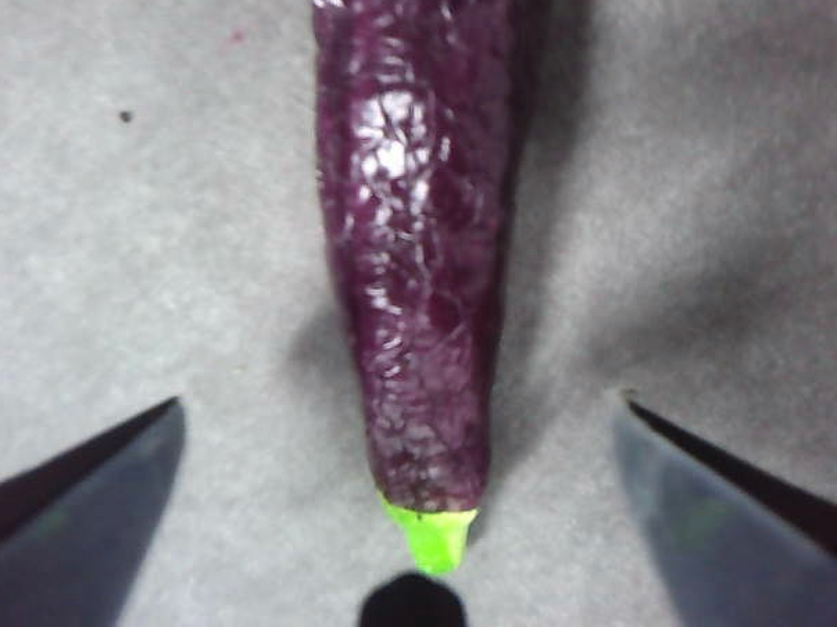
1. Under 2 cm from my fingertips to the eggplant near (421, 239)?
No
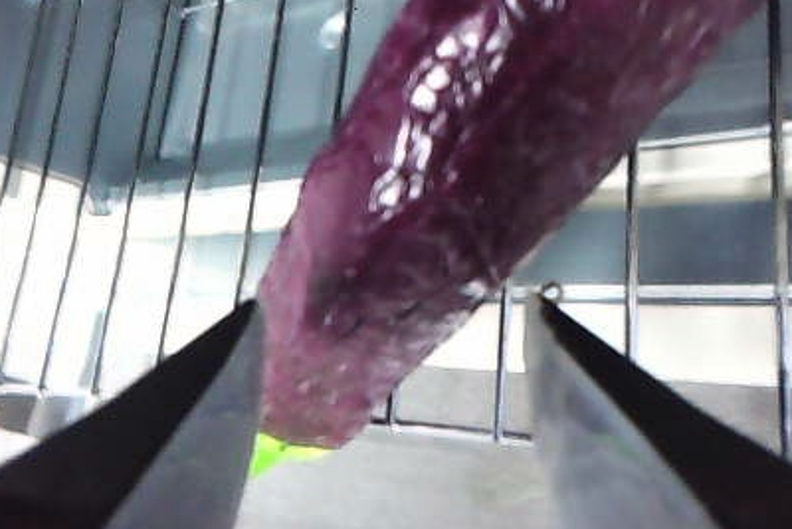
2. Under 10 cm from my fingertips to the eggplant near (585, 12)?
Yes
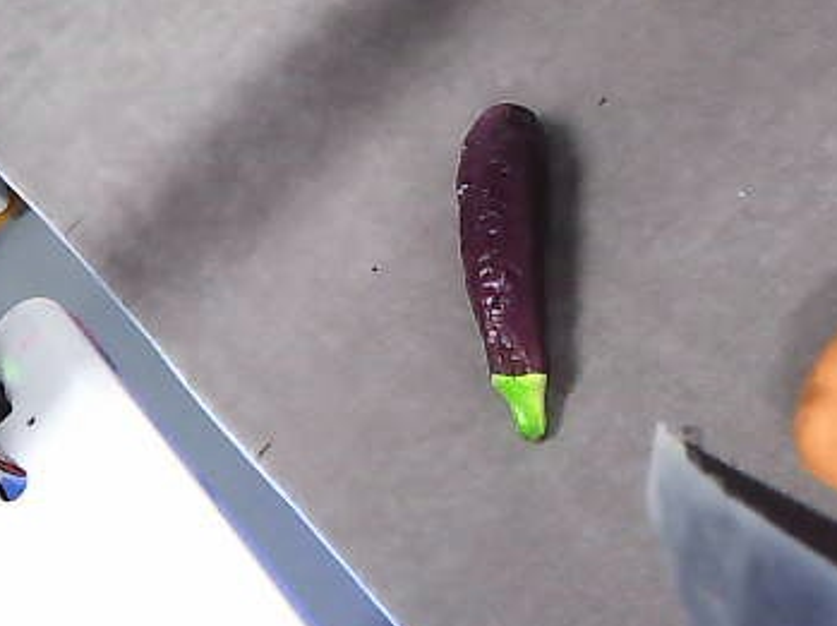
3. Under 20 cm from my fingertips to the eggplant near (504, 248)?
No
